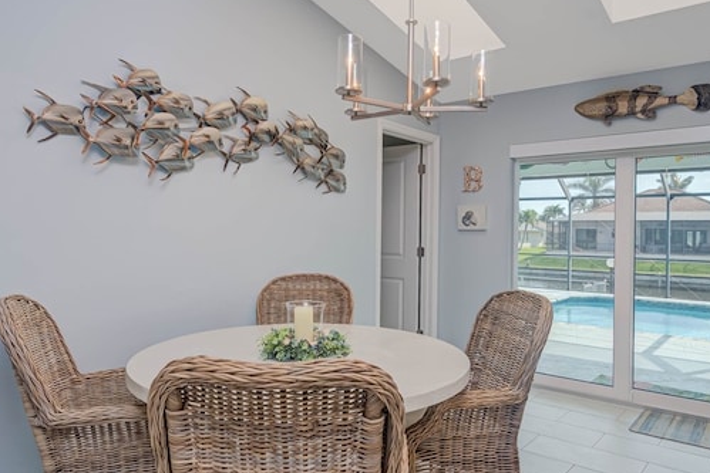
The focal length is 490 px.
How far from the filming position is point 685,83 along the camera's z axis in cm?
308

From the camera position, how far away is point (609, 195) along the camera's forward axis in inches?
143

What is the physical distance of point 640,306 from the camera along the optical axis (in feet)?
11.6

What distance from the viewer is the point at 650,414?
133 inches

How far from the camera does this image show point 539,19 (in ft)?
9.45

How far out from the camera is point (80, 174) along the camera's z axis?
6.95 feet

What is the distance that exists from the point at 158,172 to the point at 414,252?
2.51 metres

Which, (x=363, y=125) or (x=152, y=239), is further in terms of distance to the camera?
(x=363, y=125)

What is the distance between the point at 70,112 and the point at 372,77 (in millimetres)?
2130

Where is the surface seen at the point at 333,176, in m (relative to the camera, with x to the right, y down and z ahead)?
(-0.14, -0.41, 3.30)

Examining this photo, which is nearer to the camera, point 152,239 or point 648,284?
point 152,239

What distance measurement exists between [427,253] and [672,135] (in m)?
2.02

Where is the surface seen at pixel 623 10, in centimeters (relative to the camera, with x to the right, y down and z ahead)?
(157, -132, 276)

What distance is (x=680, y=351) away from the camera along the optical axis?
344 centimetres

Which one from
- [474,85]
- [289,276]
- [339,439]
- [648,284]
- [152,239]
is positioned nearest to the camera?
[339,439]

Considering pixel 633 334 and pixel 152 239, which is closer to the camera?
pixel 152 239

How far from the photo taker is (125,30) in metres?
2.24

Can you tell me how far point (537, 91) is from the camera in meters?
3.73

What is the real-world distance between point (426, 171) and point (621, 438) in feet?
8.02

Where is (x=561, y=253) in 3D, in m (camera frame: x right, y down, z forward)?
(1.66, 0.13, 3.88)

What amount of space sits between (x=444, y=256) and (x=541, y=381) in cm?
128

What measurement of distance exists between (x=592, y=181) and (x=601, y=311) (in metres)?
1.01

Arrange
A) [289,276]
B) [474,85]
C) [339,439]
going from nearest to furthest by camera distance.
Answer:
1. [339,439]
2. [474,85]
3. [289,276]
